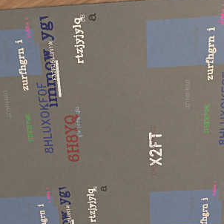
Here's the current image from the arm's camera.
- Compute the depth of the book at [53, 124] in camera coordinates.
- approx. 21.0 cm
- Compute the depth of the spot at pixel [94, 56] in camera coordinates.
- approx. 19.8 cm
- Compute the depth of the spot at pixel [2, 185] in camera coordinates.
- approx. 22.3 cm
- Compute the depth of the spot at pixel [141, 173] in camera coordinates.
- approx. 22.1 cm
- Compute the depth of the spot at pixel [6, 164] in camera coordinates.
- approx. 21.8 cm
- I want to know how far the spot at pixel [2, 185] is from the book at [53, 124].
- approx. 5.3 cm
